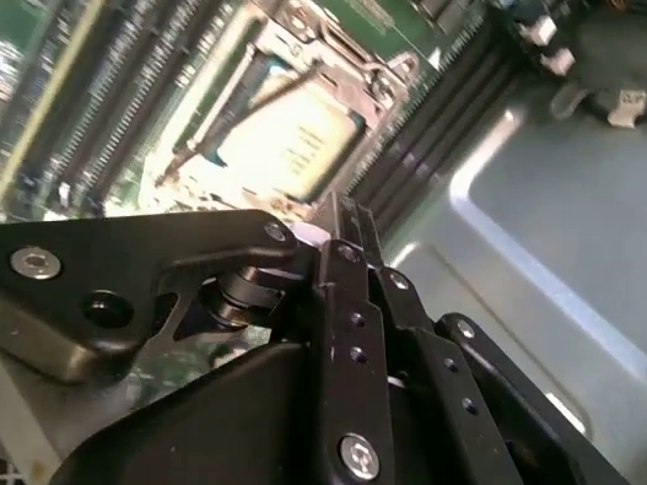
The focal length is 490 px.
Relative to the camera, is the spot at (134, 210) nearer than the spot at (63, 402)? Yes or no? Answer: No.
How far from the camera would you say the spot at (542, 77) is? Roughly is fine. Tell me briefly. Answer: Maybe 21 cm.
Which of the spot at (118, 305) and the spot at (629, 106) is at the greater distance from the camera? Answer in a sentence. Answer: The spot at (629, 106) lies farther out.
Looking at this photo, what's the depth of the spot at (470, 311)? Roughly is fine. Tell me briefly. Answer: 21 cm, roughly.
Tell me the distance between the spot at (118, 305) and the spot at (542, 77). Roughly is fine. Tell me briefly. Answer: Looks like 21 cm.
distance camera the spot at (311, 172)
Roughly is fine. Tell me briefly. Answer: About 19 cm.
